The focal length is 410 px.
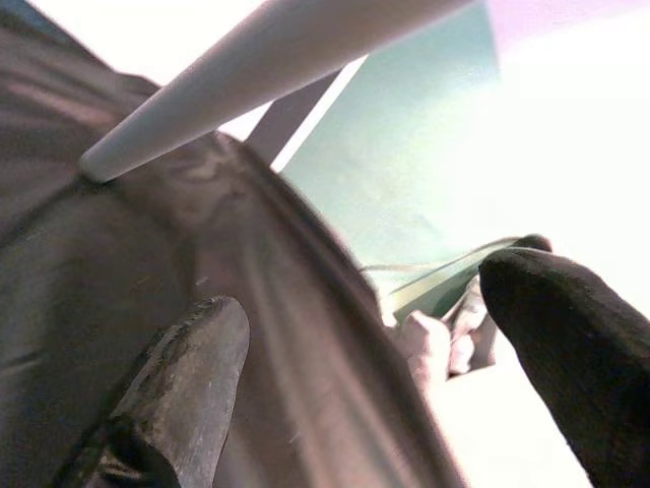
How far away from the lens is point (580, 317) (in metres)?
0.069

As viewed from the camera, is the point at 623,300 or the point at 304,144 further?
the point at 304,144

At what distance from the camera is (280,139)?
627 mm

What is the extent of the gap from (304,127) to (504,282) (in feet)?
1.866

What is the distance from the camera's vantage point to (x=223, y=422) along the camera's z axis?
8.2 centimetres

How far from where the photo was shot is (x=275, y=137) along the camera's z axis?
625 mm

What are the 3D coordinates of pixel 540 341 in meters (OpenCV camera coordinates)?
(0.041, 0.019, 0.079)

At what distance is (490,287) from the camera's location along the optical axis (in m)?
0.099

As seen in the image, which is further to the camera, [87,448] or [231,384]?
[231,384]

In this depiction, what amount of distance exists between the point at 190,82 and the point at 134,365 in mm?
88

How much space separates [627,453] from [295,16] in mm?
104

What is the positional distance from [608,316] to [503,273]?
27 millimetres

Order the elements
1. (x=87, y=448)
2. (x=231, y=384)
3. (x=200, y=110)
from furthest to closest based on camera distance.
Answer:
(x=200, y=110) → (x=231, y=384) → (x=87, y=448)

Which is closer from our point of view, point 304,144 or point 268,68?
point 268,68

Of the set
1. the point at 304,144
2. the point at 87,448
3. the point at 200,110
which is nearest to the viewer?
the point at 87,448

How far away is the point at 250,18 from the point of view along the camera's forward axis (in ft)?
0.353

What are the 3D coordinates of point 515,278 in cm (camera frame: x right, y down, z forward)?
(4.1, 0.8, 8.8)

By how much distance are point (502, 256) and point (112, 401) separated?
8.2 cm

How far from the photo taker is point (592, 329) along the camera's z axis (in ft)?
0.216

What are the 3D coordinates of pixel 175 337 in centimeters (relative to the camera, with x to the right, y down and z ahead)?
(-2.7, 1.7, 7.3)

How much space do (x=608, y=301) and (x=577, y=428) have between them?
22 mm

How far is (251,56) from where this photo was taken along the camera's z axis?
10.8cm

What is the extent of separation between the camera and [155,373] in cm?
6.7
